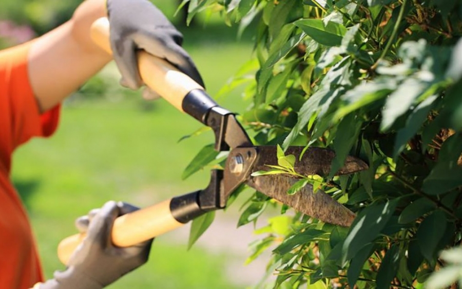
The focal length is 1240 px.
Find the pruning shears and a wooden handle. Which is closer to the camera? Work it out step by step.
Pruning shears: at (232, 167), depth ≈ 194.1 cm
Wooden handle: at (129, 229), depth ≈ 221.7 cm
Depths: 194.1 < 221.7
Closer to the camera: pruning shears
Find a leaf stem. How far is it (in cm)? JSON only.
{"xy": [424, 195], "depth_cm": 163.2}
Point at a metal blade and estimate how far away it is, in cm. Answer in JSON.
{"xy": [308, 160], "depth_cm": 179.2}
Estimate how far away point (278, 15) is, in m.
1.840
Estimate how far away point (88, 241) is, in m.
2.288
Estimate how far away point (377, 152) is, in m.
1.741
